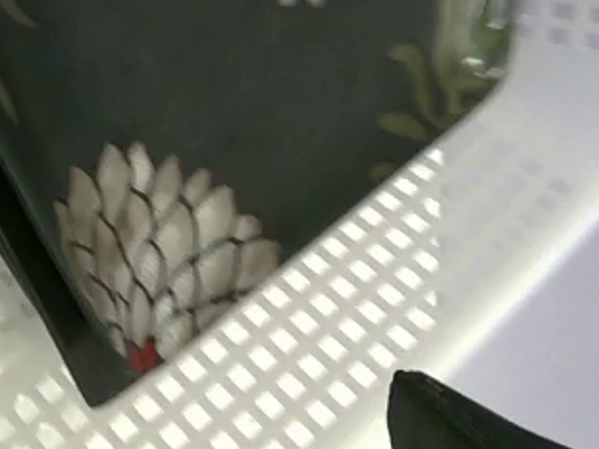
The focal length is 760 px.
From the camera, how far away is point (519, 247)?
29.8 centimetres

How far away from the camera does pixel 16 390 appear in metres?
0.25

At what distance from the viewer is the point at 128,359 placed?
223 millimetres

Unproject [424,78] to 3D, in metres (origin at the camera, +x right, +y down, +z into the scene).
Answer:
(0.043, -0.051, 0.279)

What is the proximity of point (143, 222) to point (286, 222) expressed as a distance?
60 mm

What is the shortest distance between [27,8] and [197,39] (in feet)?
0.17

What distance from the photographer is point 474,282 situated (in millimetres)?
289

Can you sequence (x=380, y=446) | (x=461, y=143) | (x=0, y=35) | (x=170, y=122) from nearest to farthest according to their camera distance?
(x=0, y=35) → (x=170, y=122) → (x=380, y=446) → (x=461, y=143)

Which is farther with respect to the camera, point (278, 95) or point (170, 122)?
point (278, 95)

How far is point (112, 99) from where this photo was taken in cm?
18.5

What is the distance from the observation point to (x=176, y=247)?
0.22m

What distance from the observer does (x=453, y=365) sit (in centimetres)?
27.4

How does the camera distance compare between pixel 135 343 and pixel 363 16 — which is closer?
pixel 135 343

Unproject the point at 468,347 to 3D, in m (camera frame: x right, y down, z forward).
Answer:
(0.060, 0.045, 0.278)

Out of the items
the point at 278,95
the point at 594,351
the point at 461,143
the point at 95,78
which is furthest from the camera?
the point at 594,351

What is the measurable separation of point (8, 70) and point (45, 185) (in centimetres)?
3.0

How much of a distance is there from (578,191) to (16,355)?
0.731 feet

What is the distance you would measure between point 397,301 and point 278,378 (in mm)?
53

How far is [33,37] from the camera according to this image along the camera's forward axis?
16.0 centimetres

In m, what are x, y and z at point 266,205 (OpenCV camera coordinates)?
(-0.011, -0.006, 0.244)

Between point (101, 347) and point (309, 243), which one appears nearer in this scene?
point (101, 347)

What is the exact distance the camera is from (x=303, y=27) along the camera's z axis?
22.5 centimetres
